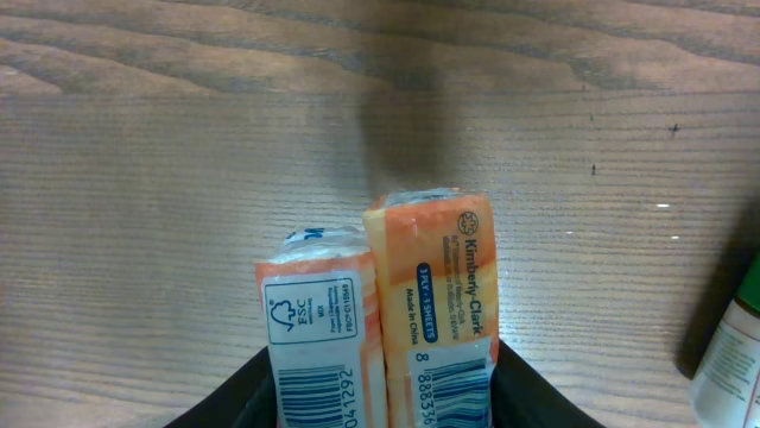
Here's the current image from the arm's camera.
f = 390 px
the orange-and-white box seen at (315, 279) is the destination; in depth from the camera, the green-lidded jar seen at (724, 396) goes closer
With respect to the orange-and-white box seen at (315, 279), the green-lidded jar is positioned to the right in the frame.
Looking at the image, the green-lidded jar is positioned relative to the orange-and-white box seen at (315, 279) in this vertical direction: down.
